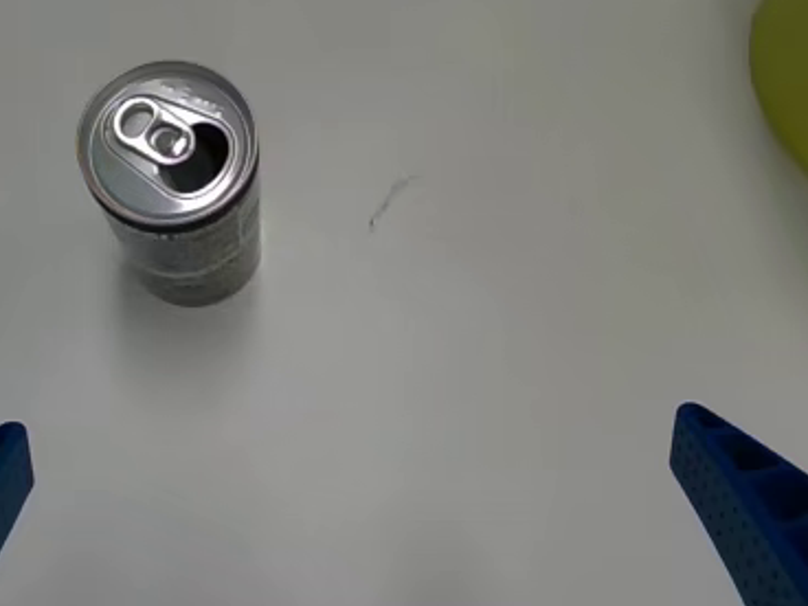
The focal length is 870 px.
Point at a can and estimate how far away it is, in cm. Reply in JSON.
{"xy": [178, 172], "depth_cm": 24.5}
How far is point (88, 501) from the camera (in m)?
0.296
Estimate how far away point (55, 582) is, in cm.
28.5
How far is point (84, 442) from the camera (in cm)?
30.3
